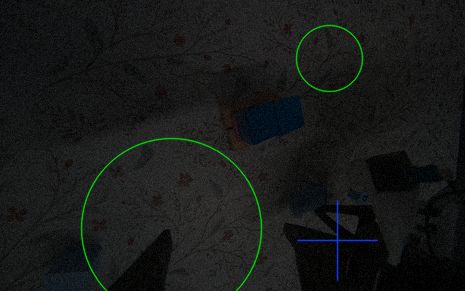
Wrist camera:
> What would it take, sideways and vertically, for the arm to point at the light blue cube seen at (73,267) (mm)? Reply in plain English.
That's 142 millimeters left and 68 millimeters down.
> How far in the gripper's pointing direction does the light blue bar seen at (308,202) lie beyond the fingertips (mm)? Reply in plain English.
121 millimeters ahead.
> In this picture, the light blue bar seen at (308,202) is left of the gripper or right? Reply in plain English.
I'd say right.
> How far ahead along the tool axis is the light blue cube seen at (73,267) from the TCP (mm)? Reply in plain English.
25 millimeters forward.
